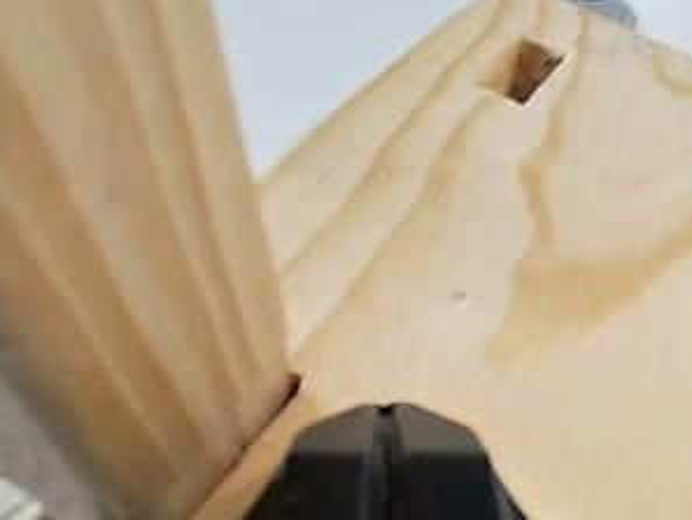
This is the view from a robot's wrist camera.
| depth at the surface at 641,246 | 143 mm |
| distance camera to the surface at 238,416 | 91 mm |
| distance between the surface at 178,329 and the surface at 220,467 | 26 mm |
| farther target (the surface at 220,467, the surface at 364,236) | the surface at 364,236 |
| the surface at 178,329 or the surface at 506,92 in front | the surface at 178,329 |
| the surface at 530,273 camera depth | 131 mm |
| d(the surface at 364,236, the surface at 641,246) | 57 mm |
